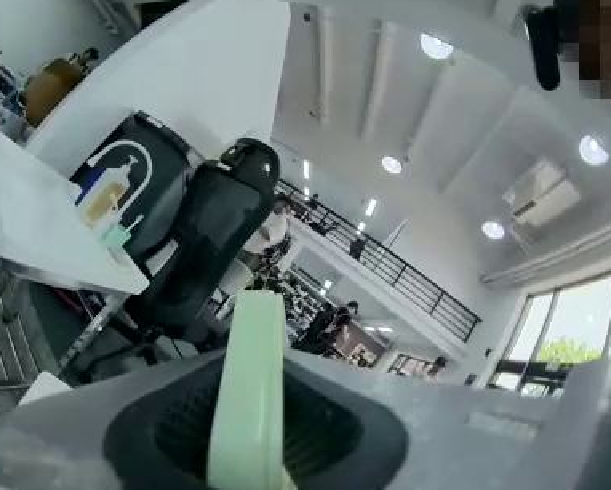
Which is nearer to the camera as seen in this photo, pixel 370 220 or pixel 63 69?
pixel 63 69

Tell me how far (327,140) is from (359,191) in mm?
1872

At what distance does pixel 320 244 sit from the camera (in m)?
6.41

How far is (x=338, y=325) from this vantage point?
337.8 cm

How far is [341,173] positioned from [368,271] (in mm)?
2958

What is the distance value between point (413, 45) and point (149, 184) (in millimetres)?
5537

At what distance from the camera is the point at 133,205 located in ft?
3.04

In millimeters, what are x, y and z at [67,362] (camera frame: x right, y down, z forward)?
(-759, 429, 519)

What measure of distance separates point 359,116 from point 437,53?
3.53 m

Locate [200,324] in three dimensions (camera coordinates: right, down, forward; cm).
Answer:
(-38.3, 31.0, 83.5)

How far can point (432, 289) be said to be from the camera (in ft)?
20.34

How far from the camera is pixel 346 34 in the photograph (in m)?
4.34

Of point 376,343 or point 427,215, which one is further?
point 376,343

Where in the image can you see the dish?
(250,407)

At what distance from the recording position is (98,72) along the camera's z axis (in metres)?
0.76

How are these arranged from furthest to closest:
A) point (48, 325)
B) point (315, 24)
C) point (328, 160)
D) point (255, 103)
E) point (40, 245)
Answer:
point (328, 160) > point (315, 24) > point (255, 103) > point (48, 325) > point (40, 245)

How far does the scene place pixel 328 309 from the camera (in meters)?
3.30

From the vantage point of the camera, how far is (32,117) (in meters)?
0.96
